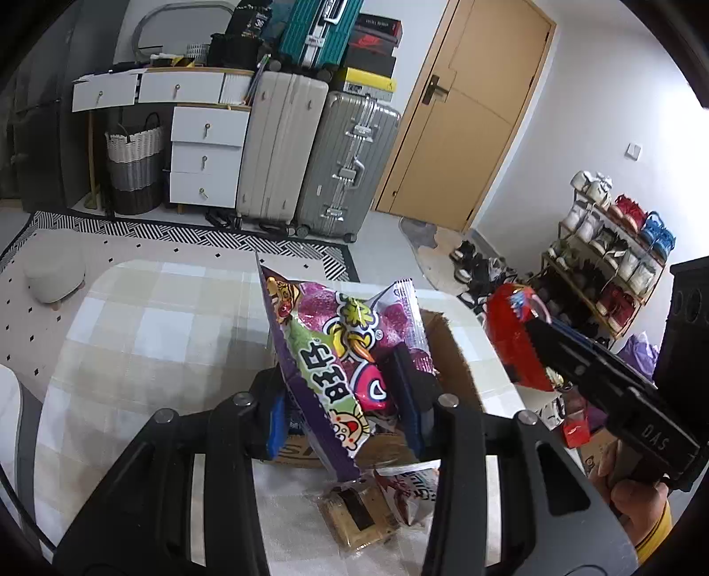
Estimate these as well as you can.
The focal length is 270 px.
Question: How far away from the viewer does the tan door at (465, 115) sit? No need to be exact. Say it as you would aloud.
Answer: One hundred ninety-three centimetres

Question: How much more depth does point (432, 246) have than the purple candy bag at (337, 355)? No need to be exact. Say it as you would aloud.
Answer: Two hundred seven centimetres

Question: dist the tan door at (465, 115) to the purple candy bag at (337, 355)? No need to be exact. Say it as you would aloud.
Answer: Two hundred fifty-eight centimetres

Question: What distance is the checked table at (133, 319) from the camera at? No need to be exact. Say it as you would aloud.
Answer: Thirty-three centimetres

Question: between point (480, 110) and point (288, 149) which is further from camera
Answer: Point (480, 110)

Question: What's the depth of point (323, 402) in this frame? No need to be exact. Say it as you would aloud.
Answer: Nine centimetres

